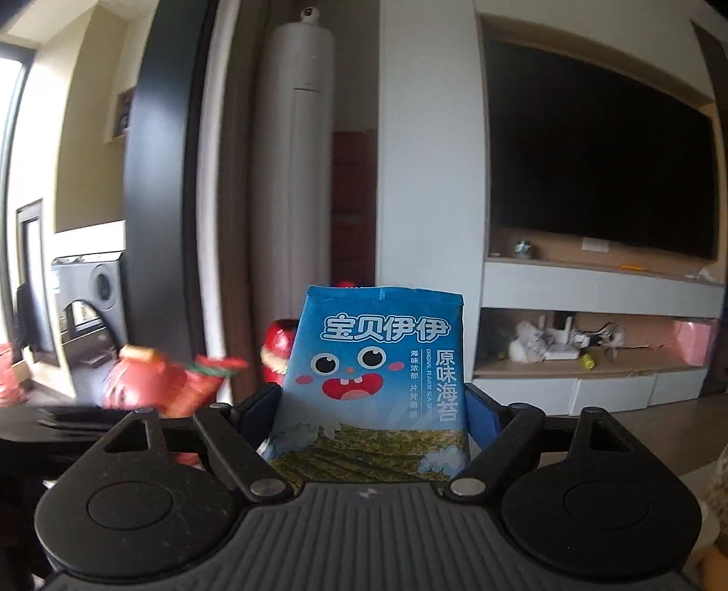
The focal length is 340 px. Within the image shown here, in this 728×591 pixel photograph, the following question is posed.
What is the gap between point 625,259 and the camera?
4.570 ft

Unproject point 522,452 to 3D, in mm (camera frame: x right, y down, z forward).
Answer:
(35, 33, 67)

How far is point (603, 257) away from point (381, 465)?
1803 mm

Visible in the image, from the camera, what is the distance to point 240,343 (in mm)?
1224

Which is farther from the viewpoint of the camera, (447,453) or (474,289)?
(474,289)

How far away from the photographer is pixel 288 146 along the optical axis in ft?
3.798

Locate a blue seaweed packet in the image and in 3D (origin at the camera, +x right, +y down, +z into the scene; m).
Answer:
[378, 364], at (0.004, 0.022, 0.129)

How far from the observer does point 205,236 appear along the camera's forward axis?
103.0 cm

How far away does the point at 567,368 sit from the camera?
1.494 meters

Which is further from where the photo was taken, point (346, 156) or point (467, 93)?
point (346, 156)

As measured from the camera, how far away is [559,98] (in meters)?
1.185

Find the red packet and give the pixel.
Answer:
(196, 391)

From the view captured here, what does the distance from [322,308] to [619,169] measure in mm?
1826

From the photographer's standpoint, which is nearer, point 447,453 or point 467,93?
point 447,453

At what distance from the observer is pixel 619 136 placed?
1195mm

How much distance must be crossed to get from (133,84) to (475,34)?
6.017 feet

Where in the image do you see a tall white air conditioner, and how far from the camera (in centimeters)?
[291,182], 119.9 centimeters

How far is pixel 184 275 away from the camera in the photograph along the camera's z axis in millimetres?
1047

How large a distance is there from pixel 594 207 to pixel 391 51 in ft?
3.917

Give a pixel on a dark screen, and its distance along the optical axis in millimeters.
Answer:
(592,150), 1242 millimeters

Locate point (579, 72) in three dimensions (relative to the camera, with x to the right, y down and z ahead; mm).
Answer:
(1050, -1169, 1130)
